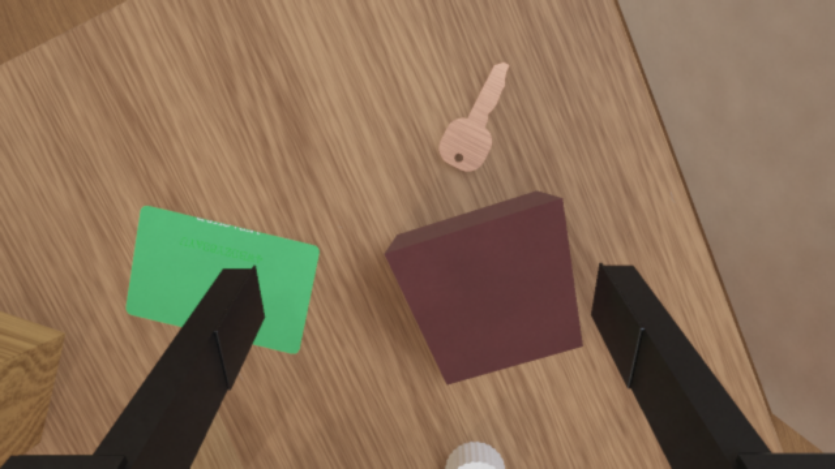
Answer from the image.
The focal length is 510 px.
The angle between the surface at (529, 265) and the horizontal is 34°.
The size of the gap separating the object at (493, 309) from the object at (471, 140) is 17 millimeters.
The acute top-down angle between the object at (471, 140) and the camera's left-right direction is 63°.
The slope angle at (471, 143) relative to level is 0°.
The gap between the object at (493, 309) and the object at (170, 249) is 37 millimeters.
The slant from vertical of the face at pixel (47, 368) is 0°.
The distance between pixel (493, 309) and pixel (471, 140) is 74 millimeters.
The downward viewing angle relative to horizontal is 82°.
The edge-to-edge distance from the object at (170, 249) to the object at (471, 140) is 70 millimeters.
